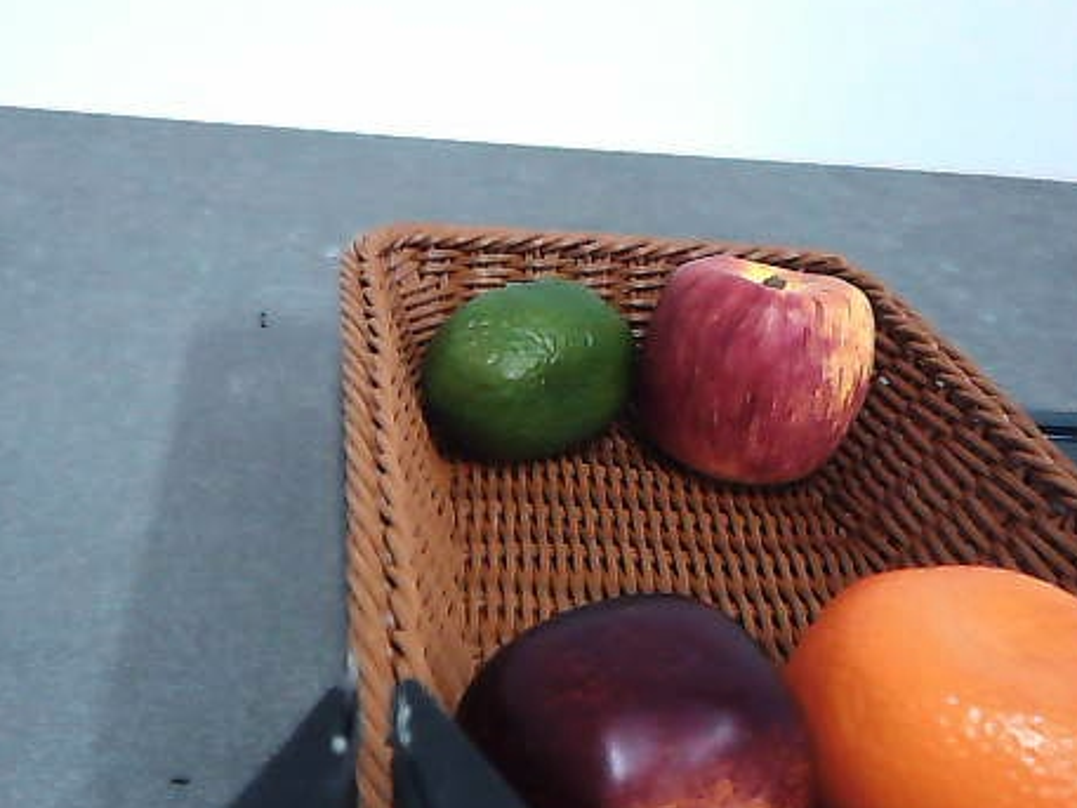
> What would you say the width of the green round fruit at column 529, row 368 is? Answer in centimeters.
7.2
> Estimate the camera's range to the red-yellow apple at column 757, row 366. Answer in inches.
12.8
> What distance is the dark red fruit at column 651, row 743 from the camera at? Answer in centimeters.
19.2
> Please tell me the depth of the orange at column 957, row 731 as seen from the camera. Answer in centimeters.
20.3
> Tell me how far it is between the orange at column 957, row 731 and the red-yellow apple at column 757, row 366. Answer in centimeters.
14.7
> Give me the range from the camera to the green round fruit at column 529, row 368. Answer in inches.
13.1
